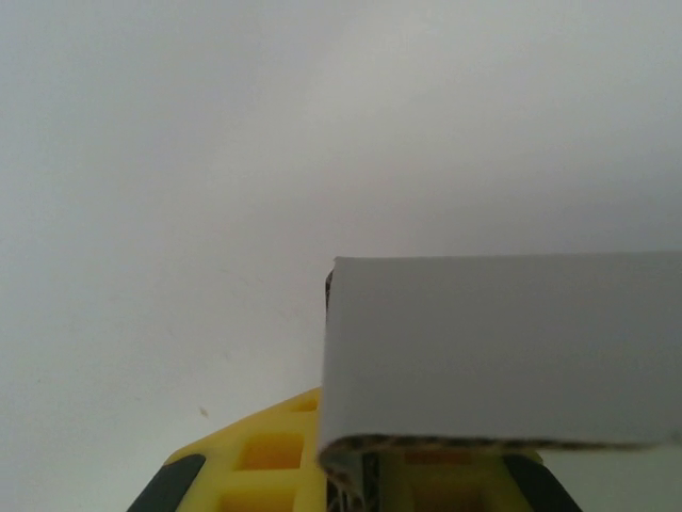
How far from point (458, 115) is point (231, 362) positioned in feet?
0.409

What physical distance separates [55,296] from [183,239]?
0.074 m

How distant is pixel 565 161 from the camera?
13.2 cm

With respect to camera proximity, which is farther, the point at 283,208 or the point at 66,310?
the point at 66,310

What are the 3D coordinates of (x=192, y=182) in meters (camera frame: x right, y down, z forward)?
(-0.059, -0.030, 0.170)

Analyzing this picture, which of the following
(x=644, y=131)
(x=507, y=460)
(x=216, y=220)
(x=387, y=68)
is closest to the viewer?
(x=507, y=460)

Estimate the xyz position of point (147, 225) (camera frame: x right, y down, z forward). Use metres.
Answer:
(-0.081, -0.013, 0.176)

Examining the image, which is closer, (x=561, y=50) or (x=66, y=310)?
(x=561, y=50)

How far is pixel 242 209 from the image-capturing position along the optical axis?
163 mm

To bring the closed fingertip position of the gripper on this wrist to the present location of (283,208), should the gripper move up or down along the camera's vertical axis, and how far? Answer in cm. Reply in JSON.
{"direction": "up", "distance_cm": 5.3}

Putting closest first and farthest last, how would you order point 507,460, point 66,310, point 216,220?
point 507,460, point 216,220, point 66,310

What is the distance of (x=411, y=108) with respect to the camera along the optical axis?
0.474 ft

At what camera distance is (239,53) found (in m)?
0.163

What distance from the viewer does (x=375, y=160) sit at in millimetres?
149

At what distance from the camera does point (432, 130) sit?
0.469 feet

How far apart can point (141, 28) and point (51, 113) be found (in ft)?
0.193

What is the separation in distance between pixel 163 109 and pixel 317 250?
89mm

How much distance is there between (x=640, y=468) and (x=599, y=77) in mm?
121

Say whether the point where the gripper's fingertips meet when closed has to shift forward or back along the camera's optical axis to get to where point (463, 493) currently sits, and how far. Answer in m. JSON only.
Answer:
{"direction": "back", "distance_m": 0.035}

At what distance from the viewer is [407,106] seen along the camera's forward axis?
0.145 meters

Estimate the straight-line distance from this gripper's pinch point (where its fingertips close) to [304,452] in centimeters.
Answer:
2.4

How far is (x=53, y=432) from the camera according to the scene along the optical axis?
0.193 metres

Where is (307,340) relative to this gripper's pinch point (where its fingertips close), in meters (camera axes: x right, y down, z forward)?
(-0.013, -0.003, 0.064)

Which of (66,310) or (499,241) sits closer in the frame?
(499,241)

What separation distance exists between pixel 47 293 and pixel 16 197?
49mm

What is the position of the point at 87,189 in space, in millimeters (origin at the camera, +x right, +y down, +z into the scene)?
(-111, -30, 185)

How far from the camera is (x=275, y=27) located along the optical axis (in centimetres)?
15.8
